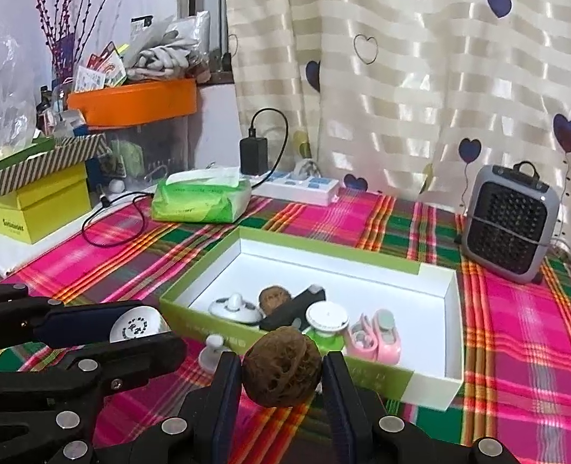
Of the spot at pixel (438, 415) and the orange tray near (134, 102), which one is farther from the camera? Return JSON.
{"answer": "orange tray near (134, 102)"}
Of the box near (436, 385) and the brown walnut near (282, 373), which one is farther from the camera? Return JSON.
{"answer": "box"}
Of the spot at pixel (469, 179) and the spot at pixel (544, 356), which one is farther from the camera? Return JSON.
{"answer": "spot at pixel (469, 179)"}
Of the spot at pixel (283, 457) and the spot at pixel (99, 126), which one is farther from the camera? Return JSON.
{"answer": "spot at pixel (99, 126)"}
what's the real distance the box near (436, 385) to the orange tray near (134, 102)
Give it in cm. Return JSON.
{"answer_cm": 60.8}
